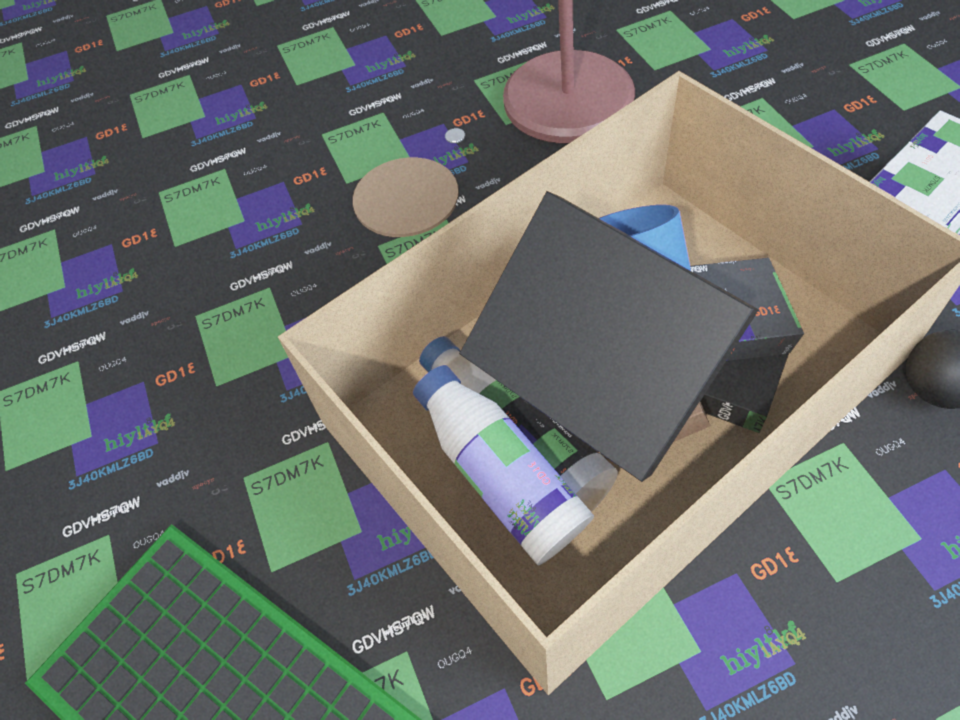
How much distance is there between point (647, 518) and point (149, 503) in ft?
1.206

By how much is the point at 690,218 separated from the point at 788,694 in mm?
394

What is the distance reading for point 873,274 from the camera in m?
0.581

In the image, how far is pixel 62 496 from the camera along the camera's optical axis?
23.37 inches

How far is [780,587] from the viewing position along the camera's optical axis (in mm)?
513

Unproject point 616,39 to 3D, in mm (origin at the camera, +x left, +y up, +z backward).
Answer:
(-148, 348, -844)

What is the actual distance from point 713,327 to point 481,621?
246 millimetres

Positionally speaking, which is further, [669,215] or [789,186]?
[789,186]

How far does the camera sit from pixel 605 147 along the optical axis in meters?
0.615

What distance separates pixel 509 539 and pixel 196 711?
226mm

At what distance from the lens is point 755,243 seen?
2.179ft

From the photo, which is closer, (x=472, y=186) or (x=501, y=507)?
(x=501, y=507)

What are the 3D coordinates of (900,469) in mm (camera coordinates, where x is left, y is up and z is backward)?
(-297, -77, -550)

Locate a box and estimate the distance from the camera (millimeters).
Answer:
(605, 334), 459 millimeters

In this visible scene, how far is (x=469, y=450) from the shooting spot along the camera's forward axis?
47.7 centimetres

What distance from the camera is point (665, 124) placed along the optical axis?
2.142 ft

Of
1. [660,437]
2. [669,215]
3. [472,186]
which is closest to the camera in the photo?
[660,437]

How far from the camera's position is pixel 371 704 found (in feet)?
1.577
